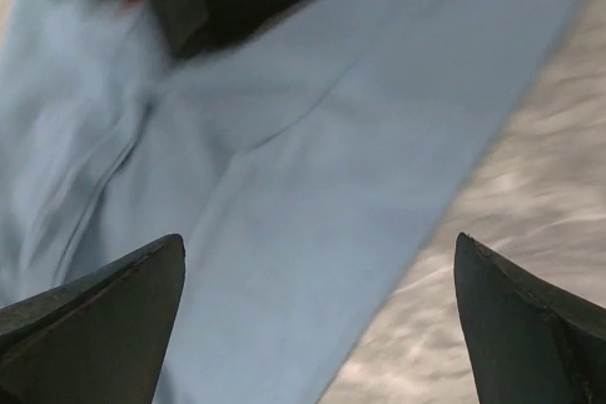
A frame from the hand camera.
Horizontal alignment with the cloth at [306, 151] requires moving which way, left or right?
My answer: left.
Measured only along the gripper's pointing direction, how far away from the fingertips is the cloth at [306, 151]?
Something like 10.7 cm.
